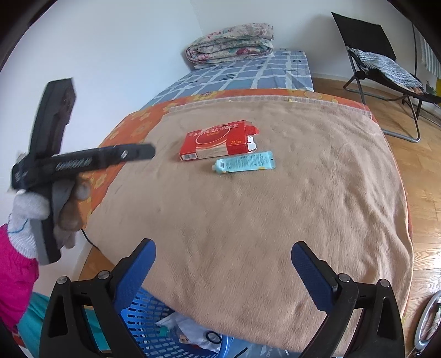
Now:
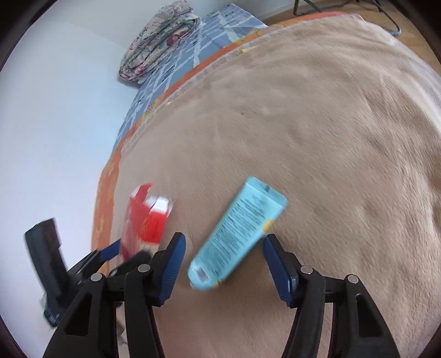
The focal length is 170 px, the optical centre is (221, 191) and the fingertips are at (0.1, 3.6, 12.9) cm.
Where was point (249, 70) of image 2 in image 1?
[286, 112]
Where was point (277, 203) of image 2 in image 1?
[271, 165]
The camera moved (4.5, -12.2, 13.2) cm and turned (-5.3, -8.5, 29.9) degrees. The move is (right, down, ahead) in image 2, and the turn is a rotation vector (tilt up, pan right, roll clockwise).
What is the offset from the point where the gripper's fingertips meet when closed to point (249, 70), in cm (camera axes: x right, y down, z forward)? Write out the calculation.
Match in image 1: (286, 112)
Lens distortion: too large to triangulate
Depth by eye ≈ 17.7 cm
Right of the camera ≈ 3.5 cm
Down from the camera ≈ -15.6 cm
From the fingertips = (right, down, depth) - fingertips = (3.5, -15.6, 17.7) - (0.1, 3.6, 12.9) = (3.4, -19.2, 4.8) cm
If I closed now, would that point be between the fingertips? no
